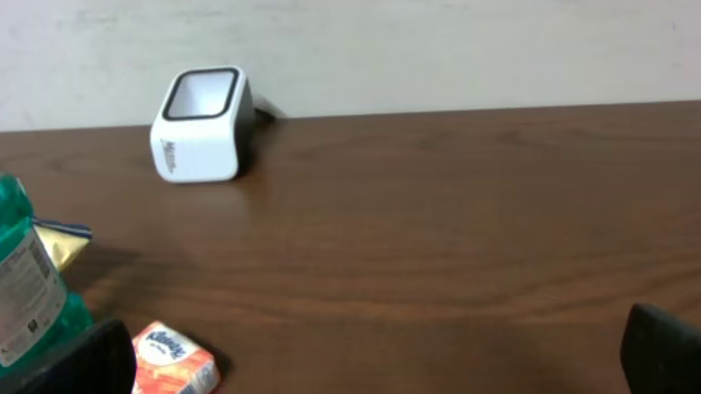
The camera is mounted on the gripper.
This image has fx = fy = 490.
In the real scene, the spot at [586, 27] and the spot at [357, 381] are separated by 44.8 centimeters, point to point.
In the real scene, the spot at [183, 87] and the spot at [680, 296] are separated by 48.5 centimeters, point to point.
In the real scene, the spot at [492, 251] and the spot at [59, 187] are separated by 45.7 centimeters, point to point.
